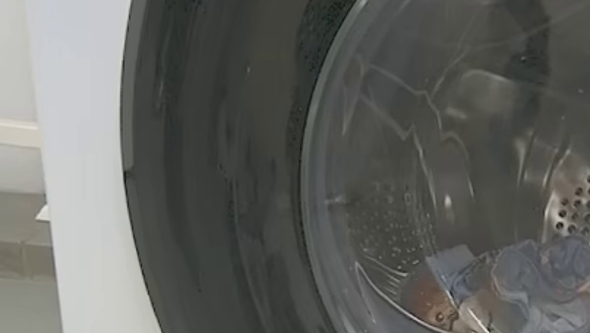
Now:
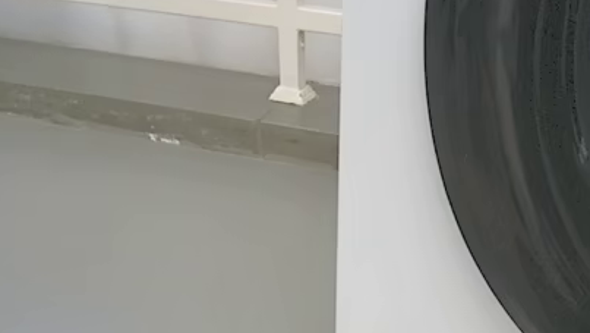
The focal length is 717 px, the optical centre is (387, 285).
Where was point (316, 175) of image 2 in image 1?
hidden
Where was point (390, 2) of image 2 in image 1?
[93, 146]
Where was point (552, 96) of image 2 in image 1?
[257, 228]
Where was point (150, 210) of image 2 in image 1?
out of view
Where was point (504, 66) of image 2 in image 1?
[205, 204]
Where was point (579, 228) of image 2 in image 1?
out of view
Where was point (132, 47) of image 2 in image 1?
out of view
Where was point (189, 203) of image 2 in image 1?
out of view
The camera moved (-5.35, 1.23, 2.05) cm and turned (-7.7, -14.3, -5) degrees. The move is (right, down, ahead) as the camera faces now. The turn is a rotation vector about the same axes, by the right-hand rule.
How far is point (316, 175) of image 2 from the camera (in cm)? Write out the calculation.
Same point in image 1: hidden, so can't triangulate
Depth by eye ≈ 122.8 cm
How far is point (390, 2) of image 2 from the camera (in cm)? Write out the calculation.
Same point in image 1: (93, 146)
Lens distortion: small
Without the rotation = (93, 146) rotated by (7.7, 14.3, 5) degrees = (296, 38)
Shift in x = 296 − 390 = -94 px
Pixels from centre = 296 − 387 = -91 px
Depth = (focal length × move right − pixels from centre × move ahead) / shift = (717 × (-5.35) − (-91) × 2.05) / (-94) = (-3835.95 − (-186.55)) / (-94) = -3649.4 / (-94) = 38.8 cm
